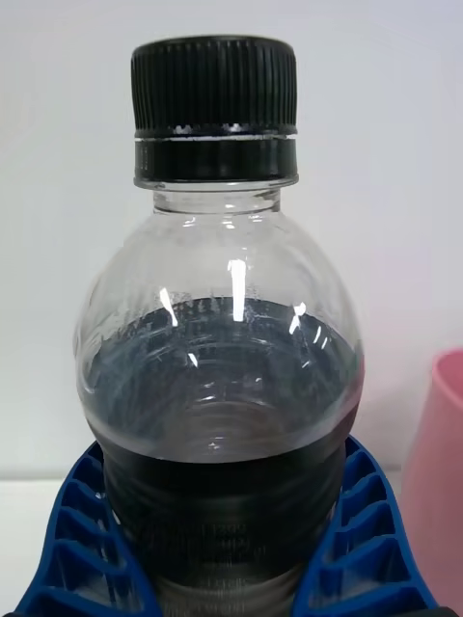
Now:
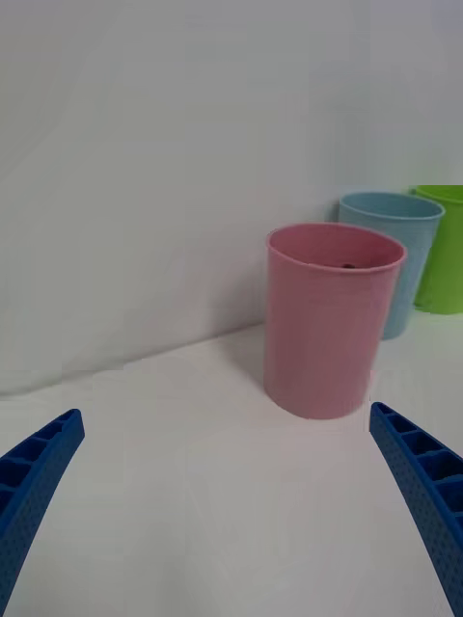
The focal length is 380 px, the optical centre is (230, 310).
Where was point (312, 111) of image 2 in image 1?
out of view
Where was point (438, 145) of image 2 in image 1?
out of view
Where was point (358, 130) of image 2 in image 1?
out of view
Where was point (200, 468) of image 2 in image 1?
out of view
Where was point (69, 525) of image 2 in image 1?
out of view
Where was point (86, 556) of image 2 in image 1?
out of view
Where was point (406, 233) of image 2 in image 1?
out of view
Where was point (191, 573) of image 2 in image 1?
out of view
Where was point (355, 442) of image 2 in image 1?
out of view
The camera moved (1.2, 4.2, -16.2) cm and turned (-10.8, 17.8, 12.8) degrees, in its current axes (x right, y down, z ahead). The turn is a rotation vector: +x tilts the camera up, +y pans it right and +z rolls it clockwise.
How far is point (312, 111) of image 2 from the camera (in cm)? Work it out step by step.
Same point in image 1: out of view, so can't triangulate
Depth by eye ≈ 57.5 cm
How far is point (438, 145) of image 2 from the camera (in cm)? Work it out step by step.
Same point in image 1: out of view, so can't triangulate
Depth by eye ≈ 72.8 cm
